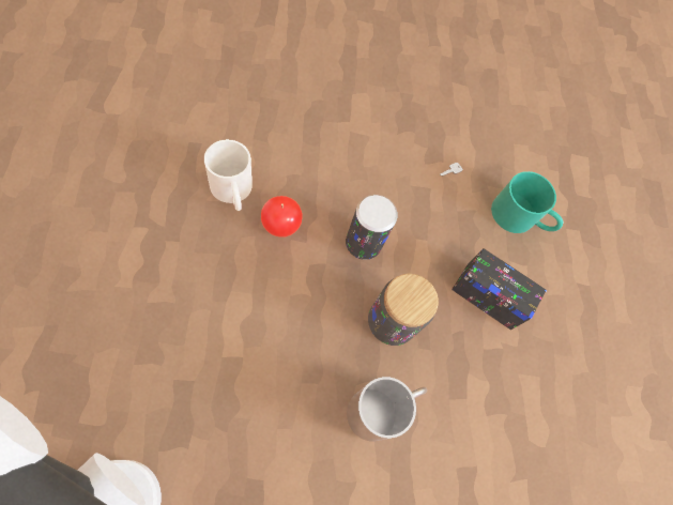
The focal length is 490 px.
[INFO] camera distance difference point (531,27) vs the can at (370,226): 40.1 centimeters
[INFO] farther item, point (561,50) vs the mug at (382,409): point (561,50)
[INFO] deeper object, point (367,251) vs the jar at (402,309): point (367,251)
